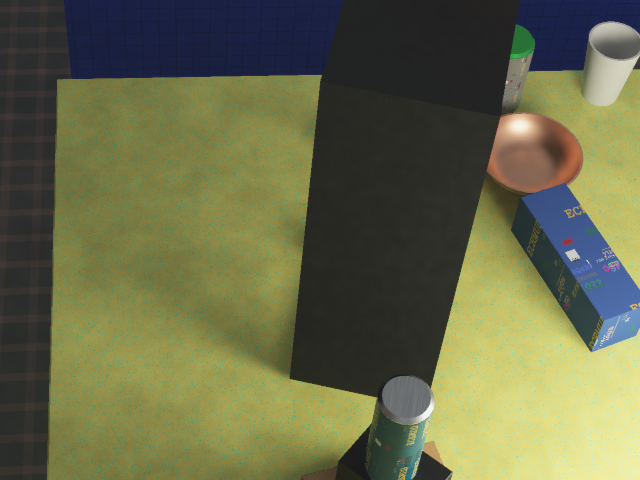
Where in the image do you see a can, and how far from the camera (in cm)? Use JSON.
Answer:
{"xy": [398, 428], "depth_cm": 130.5}

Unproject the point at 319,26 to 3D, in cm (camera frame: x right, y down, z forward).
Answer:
(-0.1, -36.3, 242.7)

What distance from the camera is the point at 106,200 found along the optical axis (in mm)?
1846

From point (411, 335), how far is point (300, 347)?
141mm

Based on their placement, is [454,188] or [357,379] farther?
[357,379]

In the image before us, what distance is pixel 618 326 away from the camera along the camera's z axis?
5.680ft

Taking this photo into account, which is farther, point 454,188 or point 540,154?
point 540,154

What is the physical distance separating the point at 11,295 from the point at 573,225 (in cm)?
112.7

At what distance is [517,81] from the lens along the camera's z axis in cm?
192.8

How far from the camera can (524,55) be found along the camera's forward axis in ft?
6.204

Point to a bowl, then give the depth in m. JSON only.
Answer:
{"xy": [533, 153], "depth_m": 1.942}

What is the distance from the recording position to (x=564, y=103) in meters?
2.008

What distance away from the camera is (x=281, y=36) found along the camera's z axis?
2.438 meters

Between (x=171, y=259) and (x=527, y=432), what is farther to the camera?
(x=171, y=259)

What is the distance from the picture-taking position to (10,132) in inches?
107.54

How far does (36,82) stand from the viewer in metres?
2.813

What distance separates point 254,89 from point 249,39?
475 mm

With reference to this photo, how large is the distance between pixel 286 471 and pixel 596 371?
405 mm

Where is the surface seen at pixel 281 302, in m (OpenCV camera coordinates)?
(-0.048, 0.077, 1.770)
